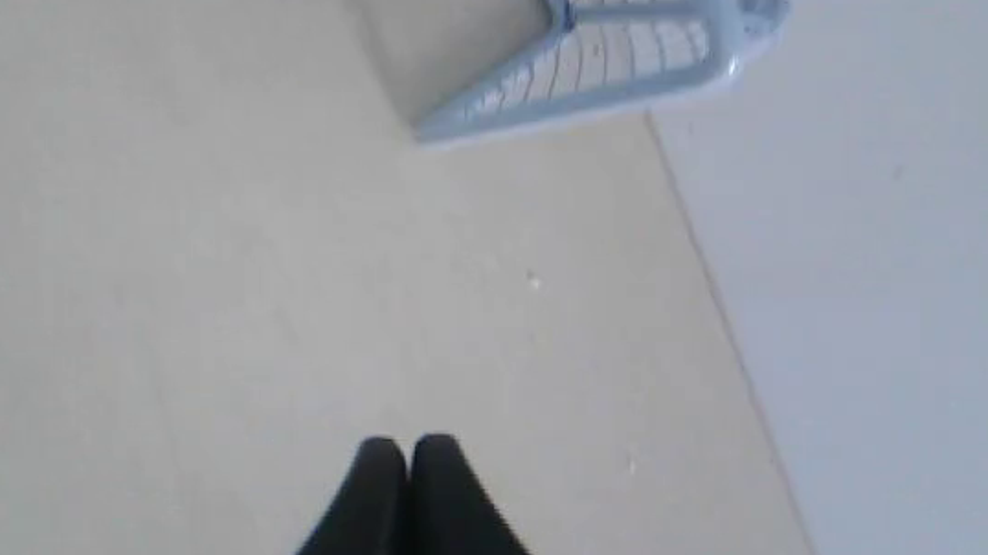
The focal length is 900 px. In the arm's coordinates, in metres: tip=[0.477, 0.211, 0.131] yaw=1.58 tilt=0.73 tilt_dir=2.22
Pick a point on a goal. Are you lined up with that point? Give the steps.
Goal: at (575, 101)
Where the gripper would land, going straight down: (86, 404)
Offset right in the image ≈ 0.099 m
Offset up in the image ≈ 0.080 m
Image right, in the arm's axes = (cos(yaw), sin(yaw)) = (cos(1.58), sin(1.58)) = (-0.009, 1.000)
Image up, in the arm's axes = (-sin(yaw), cos(yaw)) = (-1.000, -0.009)
Move = offset right × image right + offset up × image up = 0.099 × (-0.009, 1.000) + 0.080 × (-1.000, -0.009) = (-0.081, 0.098) m
Target = tip + move = (0.477, 0.211) + (-0.081, 0.098) = (0.396, 0.309) m
Length of the move = √((-0.081)² + 0.098²) = 0.127 m
Lined up (within 0.02 m)? 0.127 ≥ 0.02, so no
